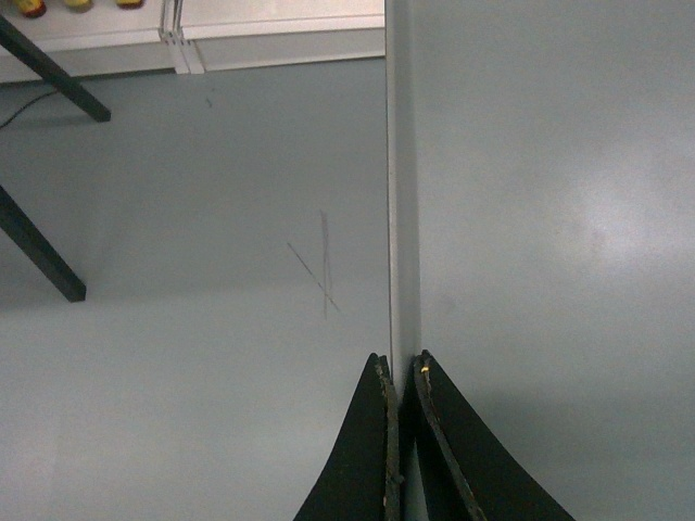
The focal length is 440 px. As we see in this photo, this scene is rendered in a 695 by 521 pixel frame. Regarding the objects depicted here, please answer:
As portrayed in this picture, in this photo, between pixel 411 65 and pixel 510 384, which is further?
pixel 411 65

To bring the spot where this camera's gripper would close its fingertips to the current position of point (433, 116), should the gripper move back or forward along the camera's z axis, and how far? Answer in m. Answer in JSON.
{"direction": "forward", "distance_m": 0.027}

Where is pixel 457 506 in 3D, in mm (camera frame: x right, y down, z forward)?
(16, 38, 70)

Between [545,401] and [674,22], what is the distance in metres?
0.120

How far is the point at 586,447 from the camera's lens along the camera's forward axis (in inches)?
4.03

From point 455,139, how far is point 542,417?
7.7 cm

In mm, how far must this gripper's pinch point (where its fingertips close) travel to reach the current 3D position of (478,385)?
23

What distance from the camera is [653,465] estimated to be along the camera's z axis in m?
0.102

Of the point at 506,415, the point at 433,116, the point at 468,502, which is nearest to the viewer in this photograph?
the point at 468,502

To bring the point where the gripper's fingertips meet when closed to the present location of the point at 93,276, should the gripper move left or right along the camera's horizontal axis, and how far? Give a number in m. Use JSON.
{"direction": "left", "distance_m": 0.624}

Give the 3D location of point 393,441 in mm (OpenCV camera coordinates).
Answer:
(6, 28, 72)

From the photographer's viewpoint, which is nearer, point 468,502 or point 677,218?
point 468,502

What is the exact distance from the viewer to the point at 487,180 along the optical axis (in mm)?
120

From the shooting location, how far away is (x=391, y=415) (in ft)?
0.258

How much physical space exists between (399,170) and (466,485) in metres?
0.068

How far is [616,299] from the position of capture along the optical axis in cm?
11.1

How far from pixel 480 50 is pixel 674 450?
0.117 m

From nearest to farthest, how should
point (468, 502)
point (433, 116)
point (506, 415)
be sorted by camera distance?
point (468, 502), point (506, 415), point (433, 116)

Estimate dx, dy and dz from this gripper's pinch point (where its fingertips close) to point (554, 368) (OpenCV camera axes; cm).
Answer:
(3.9, 0.2, 0.7)

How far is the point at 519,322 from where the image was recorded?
11.0 cm

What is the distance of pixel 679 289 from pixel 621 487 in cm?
5.1

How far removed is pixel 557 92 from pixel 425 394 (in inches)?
3.82

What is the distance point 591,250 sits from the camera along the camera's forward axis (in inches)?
4.49

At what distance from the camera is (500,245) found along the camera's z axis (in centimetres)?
11.6

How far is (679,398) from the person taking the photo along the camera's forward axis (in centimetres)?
10.5

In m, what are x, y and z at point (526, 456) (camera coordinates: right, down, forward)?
(0.039, 0.044, 0.102)
